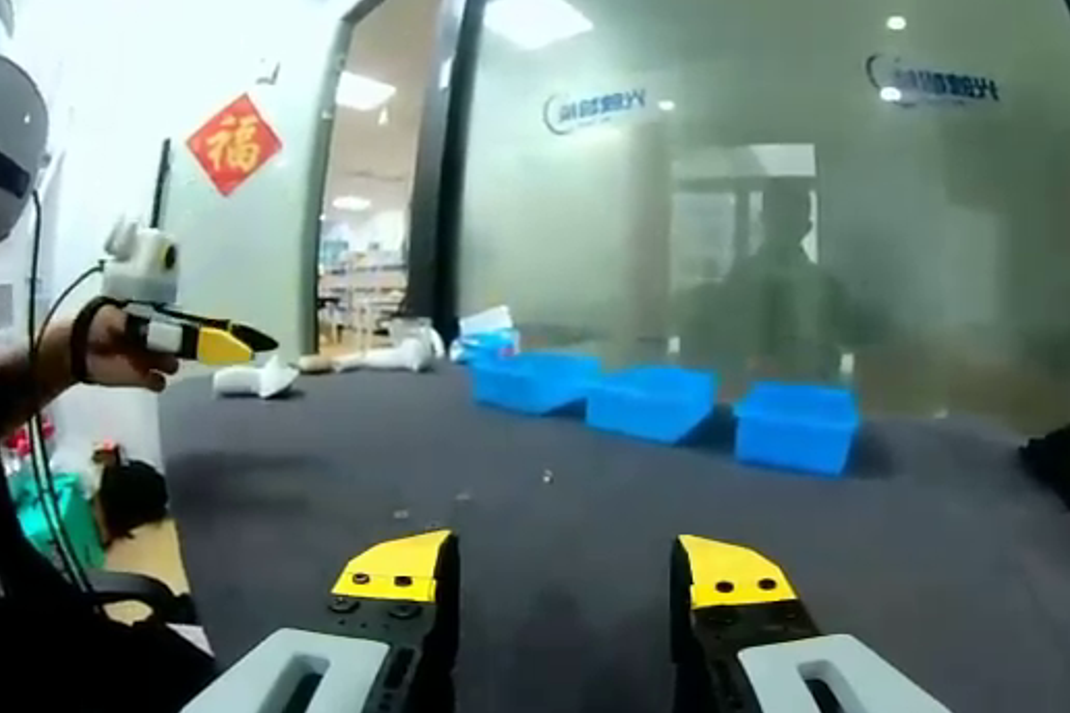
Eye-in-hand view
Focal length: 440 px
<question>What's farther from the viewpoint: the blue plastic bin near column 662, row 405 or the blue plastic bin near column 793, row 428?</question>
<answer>The blue plastic bin near column 662, row 405, it's more distant.</answer>
